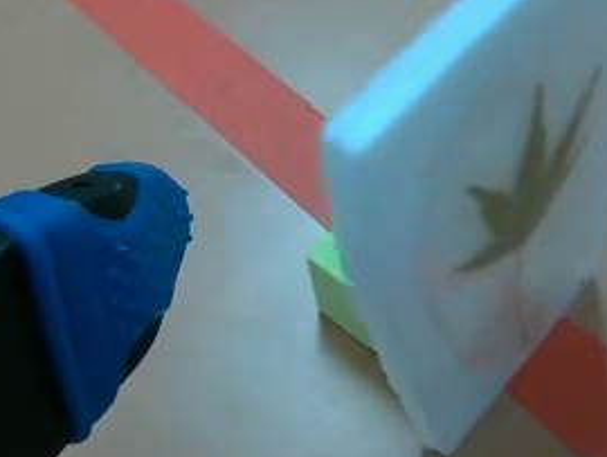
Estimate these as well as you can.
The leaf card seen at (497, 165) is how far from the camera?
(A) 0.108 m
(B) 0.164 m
(A)
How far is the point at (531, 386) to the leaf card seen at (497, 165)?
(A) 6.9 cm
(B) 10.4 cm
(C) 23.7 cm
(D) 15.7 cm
(A)
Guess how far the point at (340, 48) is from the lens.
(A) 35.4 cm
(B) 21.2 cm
(B)
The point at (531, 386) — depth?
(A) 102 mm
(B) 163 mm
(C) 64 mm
(B)
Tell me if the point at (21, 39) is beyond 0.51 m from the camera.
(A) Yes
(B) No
(B)
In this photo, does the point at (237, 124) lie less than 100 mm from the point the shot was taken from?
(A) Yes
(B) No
(B)
